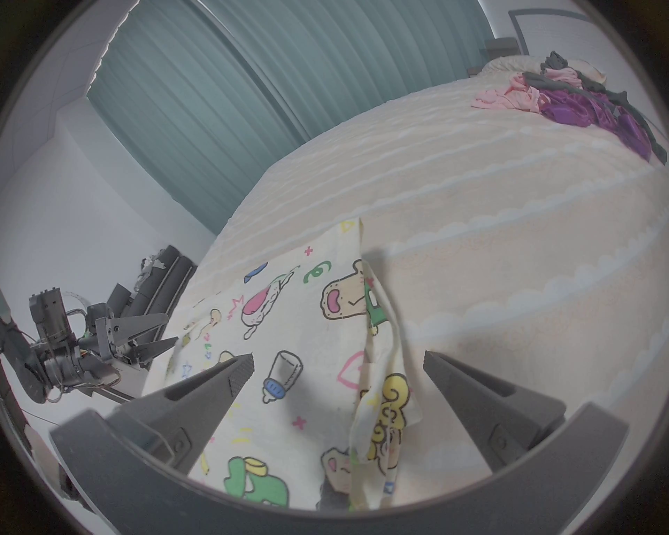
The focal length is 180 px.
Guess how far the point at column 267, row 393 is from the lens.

Depth: 0.3 feet.

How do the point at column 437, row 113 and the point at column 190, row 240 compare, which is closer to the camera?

The point at column 437, row 113, by the look of it.

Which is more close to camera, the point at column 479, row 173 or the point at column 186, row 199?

The point at column 479, row 173 is the nearer one.

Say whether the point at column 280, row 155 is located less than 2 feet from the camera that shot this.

no

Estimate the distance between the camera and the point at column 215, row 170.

About 4.7 feet.

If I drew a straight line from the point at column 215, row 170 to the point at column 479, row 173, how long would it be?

Around 6.6 feet.

